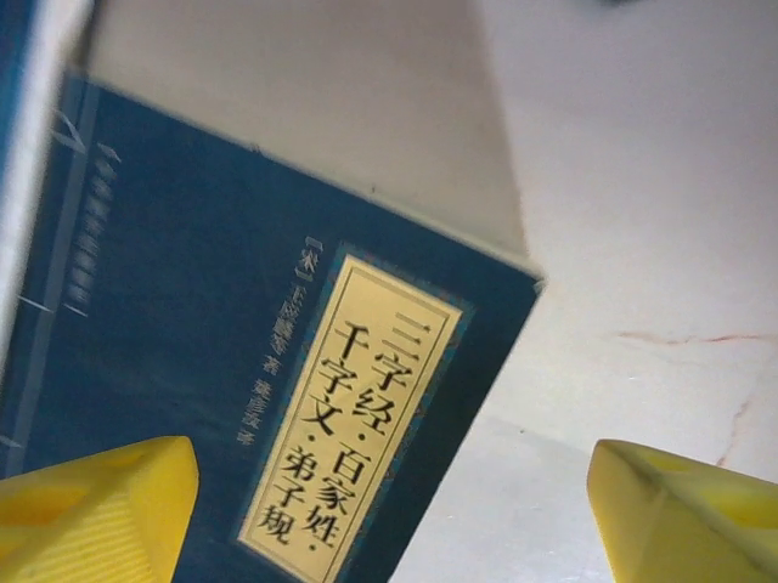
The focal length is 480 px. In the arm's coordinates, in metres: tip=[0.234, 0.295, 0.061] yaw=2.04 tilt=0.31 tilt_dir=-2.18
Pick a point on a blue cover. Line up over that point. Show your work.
Blue cover: at (176, 237)
Going straight down, the gripper lands at: (405, 417)
Offset right in the picture ≈ -0.063 m
Offset up in the picture ≈ 0.042 m
Picture right, in the arm's axes = (cos(yaw), sin(yaw)) = (cos(2.04), sin(2.04)) = (-0.452, 0.892)
Picture up, in the arm's axes = (-sin(yaw), cos(yaw)) = (-0.892, -0.452)
Move = offset right × picture right + offset up × picture up = -0.063 × (-0.452, 0.892) + 0.042 × (-0.892, -0.452) = (-0.009, -0.075) m
Target = tip + move = (0.234, 0.295) + (-0.009, -0.075) = (0.225, 0.220) m
Length of the move = √((-0.009)² + (-0.075)²) = 0.076 m
Lined up already (within 0.02 m)? 0.076 ≥ 0.02, so no
